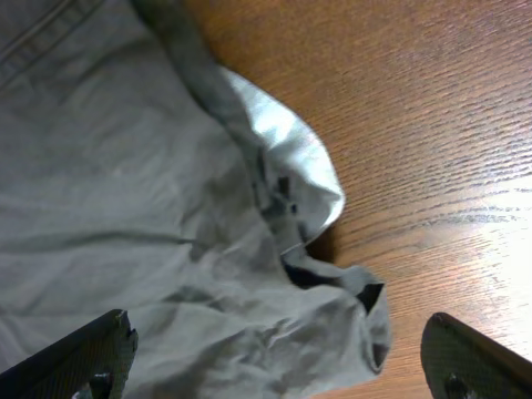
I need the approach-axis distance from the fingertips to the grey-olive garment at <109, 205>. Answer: 4.0 in
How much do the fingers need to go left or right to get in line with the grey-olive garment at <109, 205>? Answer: 3.6 in to the left
